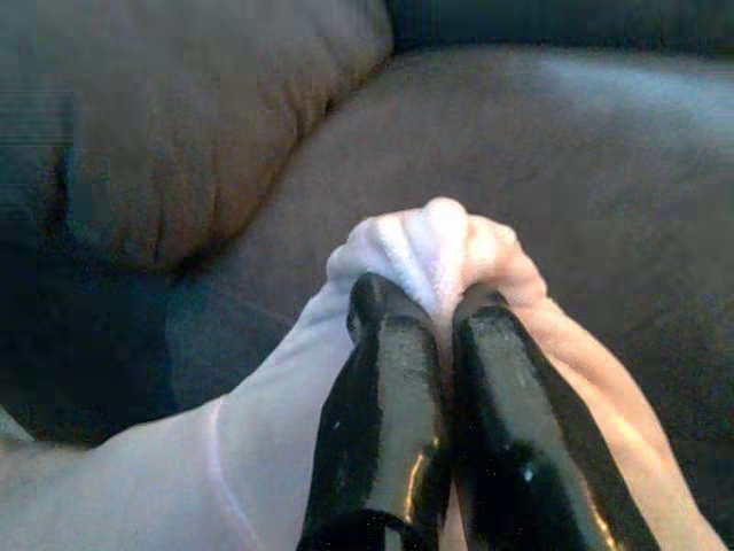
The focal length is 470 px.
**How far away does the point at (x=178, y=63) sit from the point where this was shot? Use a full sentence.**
The point at (x=178, y=63) is at a depth of 20.6 centimetres.

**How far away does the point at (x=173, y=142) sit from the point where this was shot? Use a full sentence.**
The point at (x=173, y=142) is at a depth of 19.2 centimetres.

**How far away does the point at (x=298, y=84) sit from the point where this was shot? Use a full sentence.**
The point at (x=298, y=84) is at a depth of 28.9 centimetres.

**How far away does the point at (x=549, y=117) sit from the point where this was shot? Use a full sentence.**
The point at (x=549, y=117) is at a depth of 29.3 centimetres.

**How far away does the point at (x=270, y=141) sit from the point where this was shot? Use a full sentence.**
The point at (x=270, y=141) is at a depth of 25.1 centimetres.

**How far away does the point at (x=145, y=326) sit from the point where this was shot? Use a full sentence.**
The point at (x=145, y=326) is at a depth of 24.4 centimetres.

